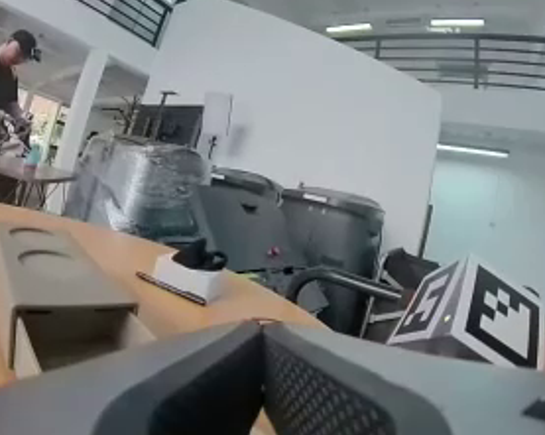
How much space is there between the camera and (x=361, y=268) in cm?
188.4

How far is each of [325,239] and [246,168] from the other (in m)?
1.89

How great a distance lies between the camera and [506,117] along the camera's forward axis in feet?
11.13

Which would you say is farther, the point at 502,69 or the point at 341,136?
the point at 502,69

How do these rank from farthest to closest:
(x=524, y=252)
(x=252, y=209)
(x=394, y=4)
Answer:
(x=394, y=4)
(x=524, y=252)
(x=252, y=209)

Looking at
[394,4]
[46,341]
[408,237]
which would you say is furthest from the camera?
[394,4]

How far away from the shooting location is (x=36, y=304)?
23.6 cm

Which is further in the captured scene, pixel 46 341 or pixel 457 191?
pixel 457 191

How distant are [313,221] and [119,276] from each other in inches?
55.94

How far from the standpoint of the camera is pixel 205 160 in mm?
1798

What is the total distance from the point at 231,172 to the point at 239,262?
143.5cm

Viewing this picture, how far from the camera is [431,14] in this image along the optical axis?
6018mm

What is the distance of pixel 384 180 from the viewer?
2712 millimetres

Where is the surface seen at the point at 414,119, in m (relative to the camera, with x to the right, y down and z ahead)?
(1.363, -0.903, 2.577)

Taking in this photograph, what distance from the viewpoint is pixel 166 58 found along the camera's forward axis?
448.2 centimetres

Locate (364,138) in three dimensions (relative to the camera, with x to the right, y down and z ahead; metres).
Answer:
(0.926, -0.764, 2.805)

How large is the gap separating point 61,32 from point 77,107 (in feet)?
4.01

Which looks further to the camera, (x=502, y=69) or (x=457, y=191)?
(x=457, y=191)

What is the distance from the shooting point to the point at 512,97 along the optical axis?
130.82 inches

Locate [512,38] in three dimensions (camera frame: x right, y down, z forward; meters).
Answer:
(3.774, -2.591, 3.347)

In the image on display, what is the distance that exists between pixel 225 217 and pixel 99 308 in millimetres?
906

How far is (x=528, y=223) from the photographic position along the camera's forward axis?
4341 millimetres

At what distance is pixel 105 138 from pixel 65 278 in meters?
1.58
